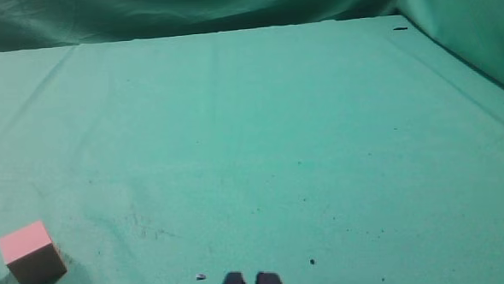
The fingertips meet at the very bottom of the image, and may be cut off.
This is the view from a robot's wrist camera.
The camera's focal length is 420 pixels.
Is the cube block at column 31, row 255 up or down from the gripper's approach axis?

down

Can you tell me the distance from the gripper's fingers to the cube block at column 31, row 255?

about 8.6 inches

